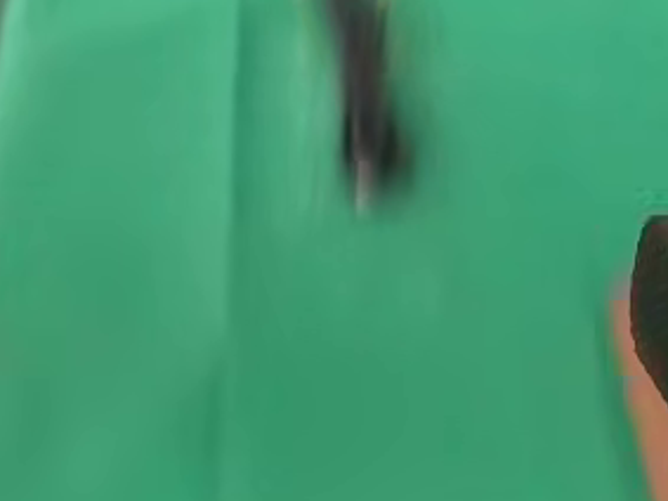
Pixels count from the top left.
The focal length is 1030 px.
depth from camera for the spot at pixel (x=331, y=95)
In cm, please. 59.3
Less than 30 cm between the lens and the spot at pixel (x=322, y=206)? No
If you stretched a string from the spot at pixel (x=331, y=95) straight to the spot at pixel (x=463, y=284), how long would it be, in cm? 13.2
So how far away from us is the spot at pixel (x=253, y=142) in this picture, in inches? 22.2
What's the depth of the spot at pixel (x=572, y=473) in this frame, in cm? 52.6
